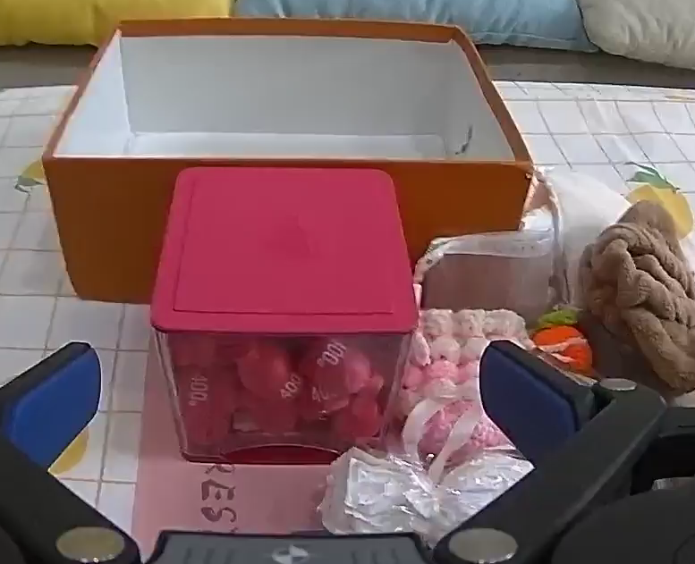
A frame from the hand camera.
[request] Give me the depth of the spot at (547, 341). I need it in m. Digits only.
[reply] 0.408
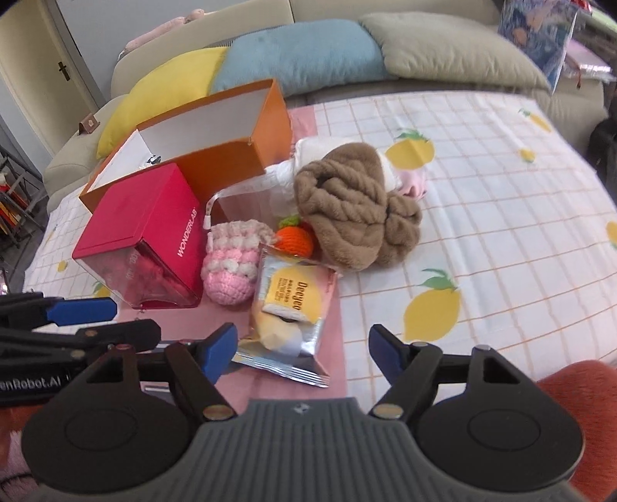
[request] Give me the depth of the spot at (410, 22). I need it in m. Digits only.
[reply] 0.535
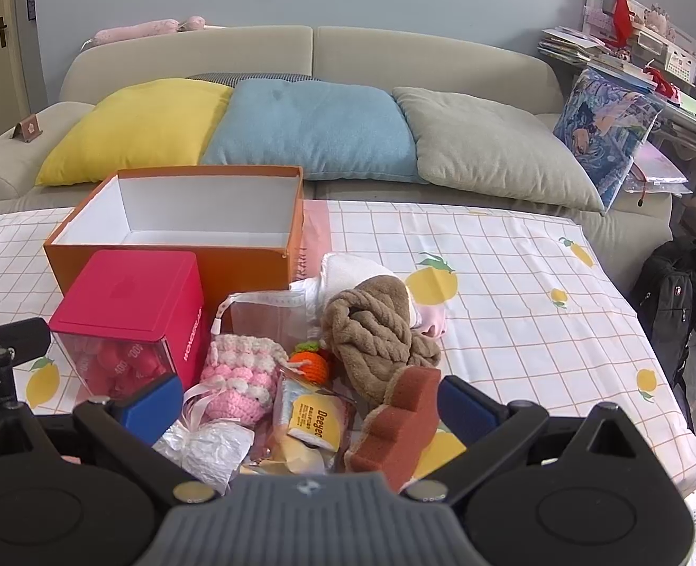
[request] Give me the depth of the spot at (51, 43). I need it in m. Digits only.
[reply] 1.133
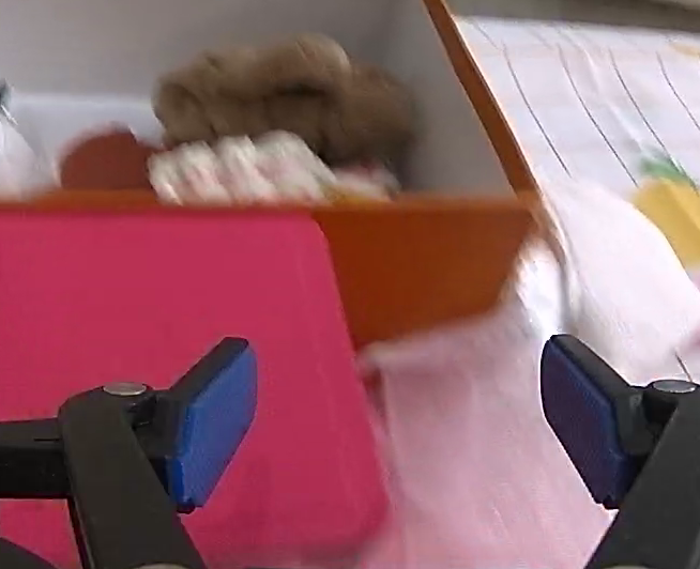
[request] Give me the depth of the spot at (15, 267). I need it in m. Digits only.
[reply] 0.234
